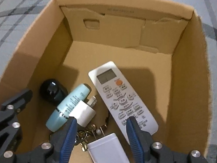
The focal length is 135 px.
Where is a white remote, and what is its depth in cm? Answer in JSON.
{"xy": [122, 97], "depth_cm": 19.0}
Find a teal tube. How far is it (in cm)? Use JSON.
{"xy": [67, 106], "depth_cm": 19.1}
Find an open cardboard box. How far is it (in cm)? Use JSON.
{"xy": [189, 86], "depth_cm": 13.6}
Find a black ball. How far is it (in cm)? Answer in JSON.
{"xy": [51, 90], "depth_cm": 19.5}
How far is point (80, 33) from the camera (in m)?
0.247
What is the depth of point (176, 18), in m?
0.154
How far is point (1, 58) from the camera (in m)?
0.298
